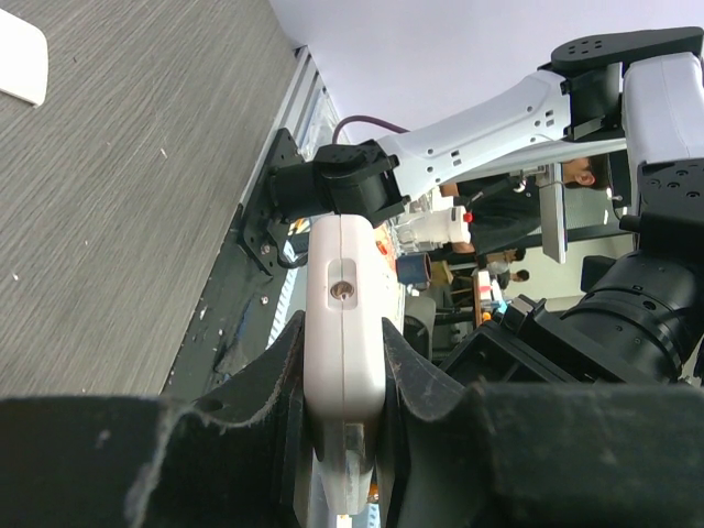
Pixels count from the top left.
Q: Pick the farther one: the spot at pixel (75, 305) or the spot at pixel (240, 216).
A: spot at pixel (240, 216)
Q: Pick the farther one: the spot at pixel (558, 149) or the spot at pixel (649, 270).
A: spot at pixel (558, 149)
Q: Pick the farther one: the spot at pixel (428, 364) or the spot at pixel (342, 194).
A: spot at pixel (342, 194)
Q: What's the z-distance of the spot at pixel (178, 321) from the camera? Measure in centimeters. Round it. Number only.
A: 34
